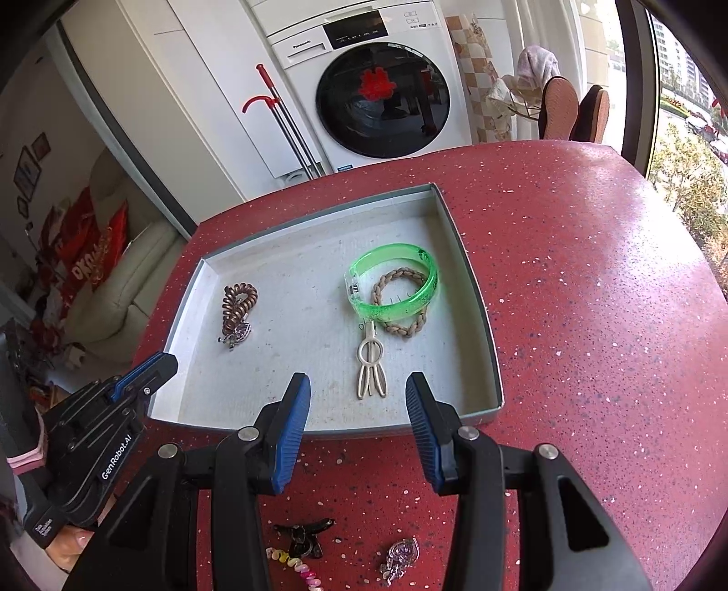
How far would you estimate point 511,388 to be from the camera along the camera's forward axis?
0.155 metres

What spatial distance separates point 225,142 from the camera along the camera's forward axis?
788 mm

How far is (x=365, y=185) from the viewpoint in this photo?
342 mm

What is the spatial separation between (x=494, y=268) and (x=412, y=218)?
101 millimetres

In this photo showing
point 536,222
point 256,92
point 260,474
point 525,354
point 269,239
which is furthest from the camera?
point 256,92

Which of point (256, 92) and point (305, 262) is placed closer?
point (305, 262)

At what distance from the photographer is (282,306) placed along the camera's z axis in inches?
10.11

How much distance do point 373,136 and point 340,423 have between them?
1.073 meters

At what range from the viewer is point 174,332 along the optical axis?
0.255 metres

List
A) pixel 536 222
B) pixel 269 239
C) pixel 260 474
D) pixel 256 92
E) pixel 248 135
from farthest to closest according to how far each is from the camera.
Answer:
pixel 248 135
pixel 256 92
pixel 269 239
pixel 536 222
pixel 260 474

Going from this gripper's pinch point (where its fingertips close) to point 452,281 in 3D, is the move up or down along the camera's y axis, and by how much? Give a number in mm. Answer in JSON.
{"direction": "up", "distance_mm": 60}

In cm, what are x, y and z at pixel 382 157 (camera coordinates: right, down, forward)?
(10.8, -62.7, 101.7)

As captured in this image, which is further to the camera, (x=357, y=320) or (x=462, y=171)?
(x=462, y=171)

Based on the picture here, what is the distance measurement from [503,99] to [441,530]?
0.942 m

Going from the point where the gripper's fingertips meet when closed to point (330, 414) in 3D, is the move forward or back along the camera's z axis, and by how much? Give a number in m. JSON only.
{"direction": "forward", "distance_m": 0.055}

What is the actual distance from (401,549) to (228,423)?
0.549 feet

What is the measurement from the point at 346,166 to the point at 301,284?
989 millimetres

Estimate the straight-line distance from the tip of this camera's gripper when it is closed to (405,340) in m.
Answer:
0.076

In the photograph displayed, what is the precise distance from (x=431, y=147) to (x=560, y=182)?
0.882 meters

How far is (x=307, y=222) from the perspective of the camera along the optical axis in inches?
10.96

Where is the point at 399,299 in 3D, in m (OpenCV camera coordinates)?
(0.034, -0.009, 0.218)

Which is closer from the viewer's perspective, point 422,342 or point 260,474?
point 260,474

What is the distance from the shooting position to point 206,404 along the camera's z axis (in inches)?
8.88

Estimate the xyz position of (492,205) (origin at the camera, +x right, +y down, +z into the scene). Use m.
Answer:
(0.139, -0.107, 0.248)

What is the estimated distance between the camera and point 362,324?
21.6 centimetres

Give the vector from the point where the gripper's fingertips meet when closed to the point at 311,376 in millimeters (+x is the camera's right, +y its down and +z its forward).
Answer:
(-35, 13, 76)

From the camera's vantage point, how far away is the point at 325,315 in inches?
9.17
